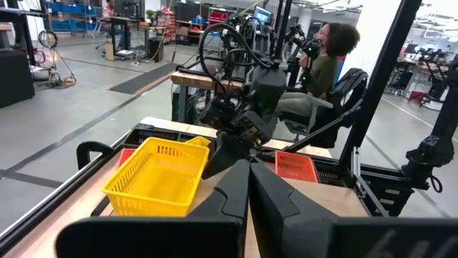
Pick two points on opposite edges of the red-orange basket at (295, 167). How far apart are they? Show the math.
Actual size ≈ 12.0 cm
Opposite edges: (276, 163), (315, 169)
Apparent size = √((315 − 276)² + (169 − 163)²) = 39 px
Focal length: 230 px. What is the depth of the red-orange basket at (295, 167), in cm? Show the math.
Distance from the camera = focal length × actual size / apparent size = 230 × 12.0 / 39 = 70.8 cm
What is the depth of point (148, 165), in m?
0.398
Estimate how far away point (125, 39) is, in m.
5.271
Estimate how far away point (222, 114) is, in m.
0.422
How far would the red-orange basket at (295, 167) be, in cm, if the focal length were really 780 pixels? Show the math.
Distance from the camera = focal length × actual size / apparent size = 780 × 12.0 / 39 = 240.0 cm
